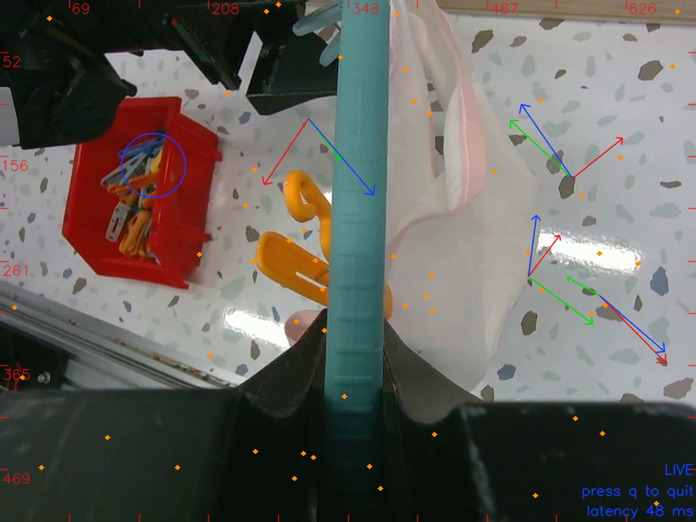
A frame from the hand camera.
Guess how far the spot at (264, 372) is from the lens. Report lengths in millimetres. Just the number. 90
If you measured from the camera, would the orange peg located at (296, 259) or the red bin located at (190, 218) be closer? orange peg
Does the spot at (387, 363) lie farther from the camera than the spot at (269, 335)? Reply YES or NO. NO.
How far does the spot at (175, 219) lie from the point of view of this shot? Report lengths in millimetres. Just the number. 409
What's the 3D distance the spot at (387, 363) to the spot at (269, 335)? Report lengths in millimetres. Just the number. 355
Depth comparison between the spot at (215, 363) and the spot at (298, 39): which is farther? spot at (215, 363)
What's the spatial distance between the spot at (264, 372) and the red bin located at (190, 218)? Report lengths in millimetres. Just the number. 382
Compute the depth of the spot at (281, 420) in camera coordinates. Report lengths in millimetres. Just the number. 46
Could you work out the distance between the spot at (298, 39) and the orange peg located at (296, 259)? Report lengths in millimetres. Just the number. 202
